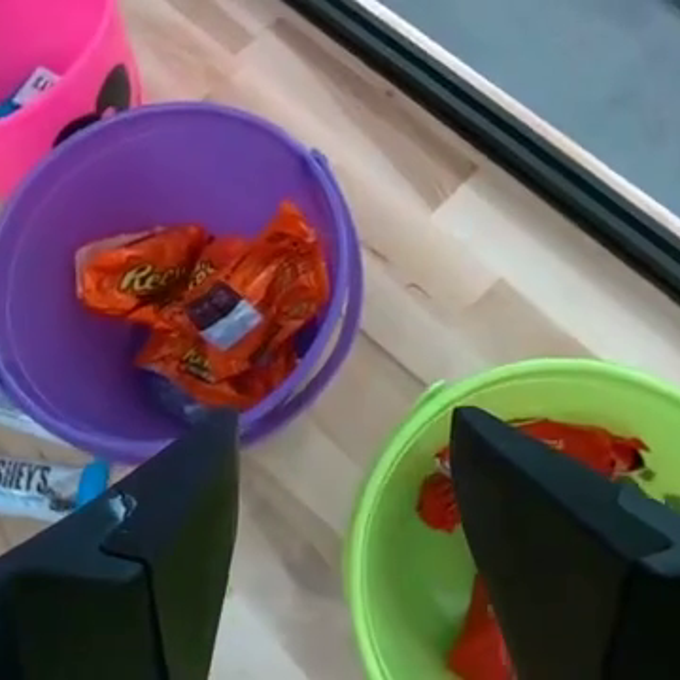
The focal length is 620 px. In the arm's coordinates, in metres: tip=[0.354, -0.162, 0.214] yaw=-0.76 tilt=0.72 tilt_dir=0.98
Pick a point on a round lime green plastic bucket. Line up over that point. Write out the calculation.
Round lime green plastic bucket: at (408, 567)
Spot straight below the gripper: (379, 498)
Gap right in the image ≈ 0.010 m
Gap up in the image ≈ -0.024 m
Image right, in the arm's axes = (cos(yaw), sin(yaw)) = (cos(-0.76), sin(-0.76)) = (0.725, -0.689)
Image up, in the arm's axes = (-sin(yaw), cos(yaw)) = (0.689, 0.725)
Move = gap right * image right + gap up * image up = 0.010 * (0.725, -0.689) + (-0.024) * (0.689, 0.725) = (-0.009, -0.024) m
Goal = tip + move = (0.354, -0.162) + (-0.009, -0.024) = (0.345, -0.186) m
Distance to move = sqrt((-0.009)^2 + (-0.024)^2) = 0.026 m
Lined up before moving (within 0.02 m)? 0.026 >= 0.02, so no
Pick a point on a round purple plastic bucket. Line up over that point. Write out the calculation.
Round purple plastic bucket: at (178, 163)
Spot straight below the gripper: (379, 498)
Gap right in the image ≈ -0.087 m
Gap up in the image ≈ 0.154 m
Image right, in the arm's axes = (cos(yaw), sin(yaw)) = (cos(-0.76), sin(-0.76)) = (0.725, -0.689)
Image up, in the arm's axes = (-sin(yaw), cos(yaw)) = (0.689, 0.725)
Move = gap right * image right + gap up * image up = -0.087 * (0.725, -0.689) + 0.154 * (0.689, 0.725) = (0.043, 0.172) m
Goal = tip + move = (0.354, -0.162) + (0.043, 0.172) = (0.397, 0.010) m
Distance to move = sqrt(0.043^2 + 0.172^2) = 0.177 m
Lined up before moving (within 0.02 m)? 0.177 >= 0.02, so no
